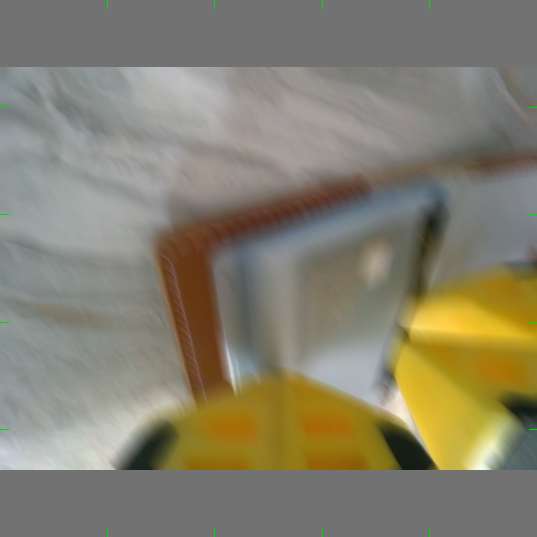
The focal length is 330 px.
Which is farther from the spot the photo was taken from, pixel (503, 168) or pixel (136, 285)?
Pixel (503, 168)

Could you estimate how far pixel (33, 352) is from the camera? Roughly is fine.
7 centimeters

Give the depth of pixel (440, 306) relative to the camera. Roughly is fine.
11 centimeters

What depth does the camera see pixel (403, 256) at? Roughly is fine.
10 centimeters

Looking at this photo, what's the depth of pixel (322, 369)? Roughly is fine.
10 centimeters

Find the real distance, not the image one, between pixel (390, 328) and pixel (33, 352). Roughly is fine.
10 centimeters

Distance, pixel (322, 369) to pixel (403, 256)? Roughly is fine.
4 centimeters

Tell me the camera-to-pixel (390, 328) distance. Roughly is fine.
11 centimeters

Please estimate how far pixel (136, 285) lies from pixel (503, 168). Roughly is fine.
12 centimeters

